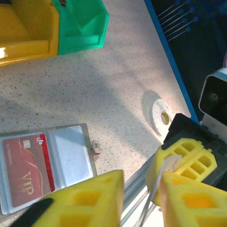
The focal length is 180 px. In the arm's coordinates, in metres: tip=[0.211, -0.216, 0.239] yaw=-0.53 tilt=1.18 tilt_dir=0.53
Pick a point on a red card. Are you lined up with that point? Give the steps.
Red card: pixel (23, 166)
Where the gripper would land if lowered vertically: (5, 193)
Offset right in the picture ≈ 0.010 m
Offset up in the picture ≈ 0.034 m
Picture right, in the arm's axes = (cos(yaw), sin(yaw)) = (cos(-0.53), sin(-0.53)) = (0.863, -0.506)
Picture up, in the arm's axes = (-sin(yaw), cos(yaw)) = (0.506, 0.863)
Move = offset right × picture right + offset up × picture up = 0.010 × (0.863, -0.506) + 0.034 × (0.506, 0.863) = (0.026, 0.024) m
Target = tip + move = (0.211, -0.216) + (0.026, 0.024) = (0.237, -0.192) m
Length of the move = √(0.026² + 0.024²) = 0.035 m
Lined up (within 0.02 m)? 0.035 ≥ 0.02, so no
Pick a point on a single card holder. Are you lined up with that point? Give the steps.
Single card holder: pixel (72, 153)
Where the gripper would land if lowered vertically: (5, 193)
Offset right in the picture ≈ 0.078 m
Offset up in the picture ≈ 0.065 m
Picture right, in the arm's axes = (cos(yaw), sin(yaw)) = (cos(-0.53), sin(-0.53)) = (0.863, -0.506)
Picture up, in the arm's axes = (-sin(yaw), cos(yaw)) = (0.506, 0.863)
Move = offset right × picture right + offset up × picture up = 0.078 × (0.863, -0.506) + 0.065 × (0.506, 0.863) = (0.100, 0.017) m
Target = tip + move = (0.211, -0.216) + (0.100, 0.017) = (0.311, -0.199) m
Length of the move = √(0.100² + 0.017²) = 0.101 m
Lined up (within 0.02 m)? 0.101 ≥ 0.02, so no
